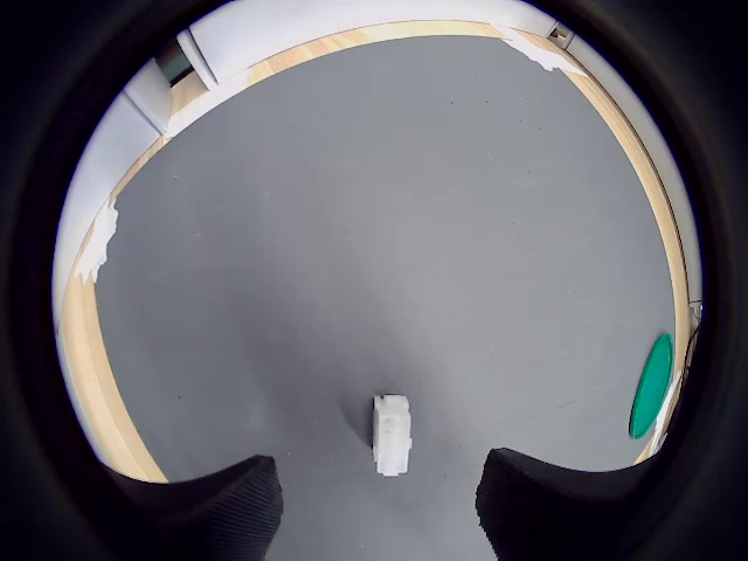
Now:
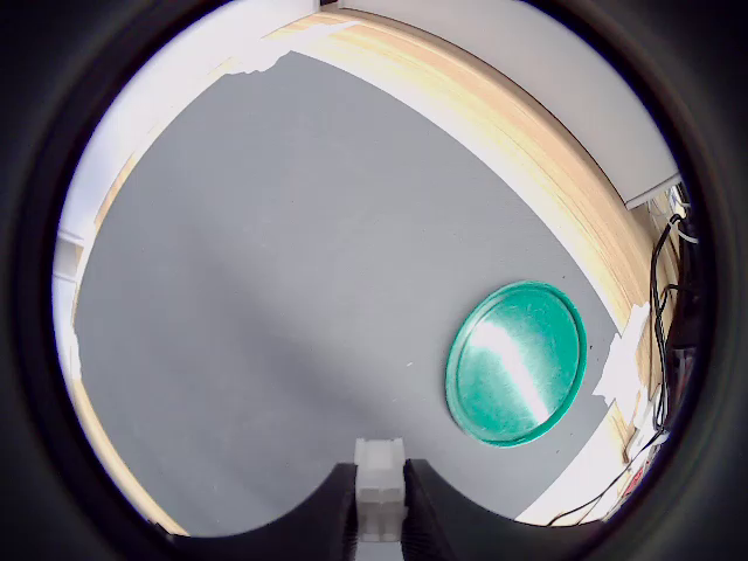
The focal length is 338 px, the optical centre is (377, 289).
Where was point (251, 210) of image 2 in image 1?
[586, 202]
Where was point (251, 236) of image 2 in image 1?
[588, 226]
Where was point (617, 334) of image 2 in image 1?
[671, 384]
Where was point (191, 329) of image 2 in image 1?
[518, 289]
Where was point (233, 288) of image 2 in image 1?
[573, 265]
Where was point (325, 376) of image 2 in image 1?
[607, 370]
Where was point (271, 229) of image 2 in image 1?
[600, 230]
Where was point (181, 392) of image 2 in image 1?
[465, 371]
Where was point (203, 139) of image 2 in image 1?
[516, 89]
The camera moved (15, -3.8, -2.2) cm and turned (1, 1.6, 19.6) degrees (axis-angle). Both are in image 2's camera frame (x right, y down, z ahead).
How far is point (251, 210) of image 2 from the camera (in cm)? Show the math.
Match in image 1: (586, 202)
Lens distortion: too large to triangulate
Depth ~ 15.6 cm
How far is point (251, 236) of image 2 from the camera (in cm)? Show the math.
Match in image 1: (588, 226)
Lens distortion: too large to triangulate
Depth ~ 15.4 cm
